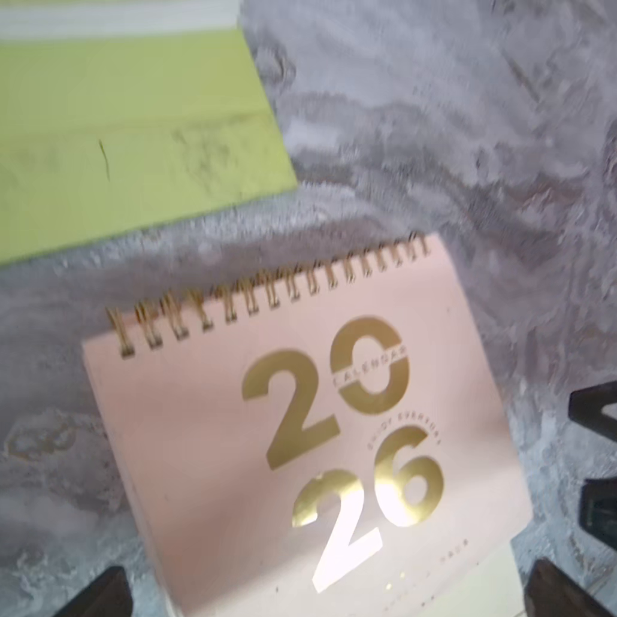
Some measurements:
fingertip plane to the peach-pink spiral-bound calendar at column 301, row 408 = 61mm
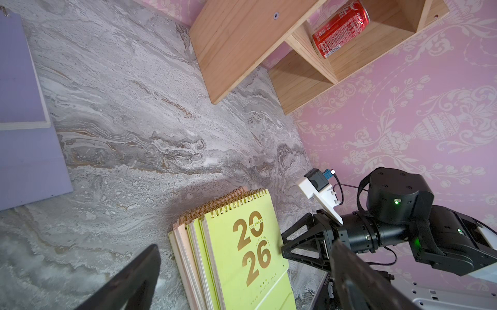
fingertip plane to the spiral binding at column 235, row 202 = 142mm
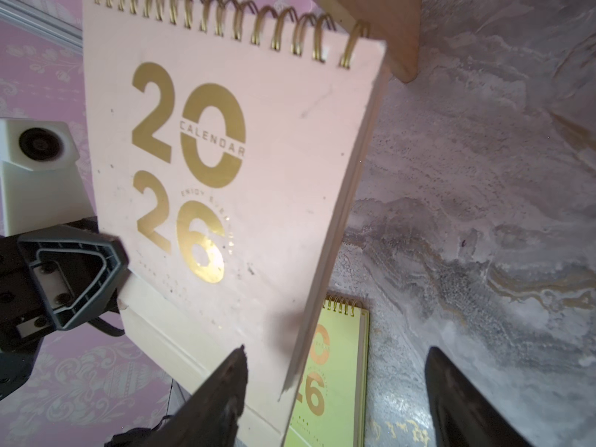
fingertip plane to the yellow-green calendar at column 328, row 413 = 75mm
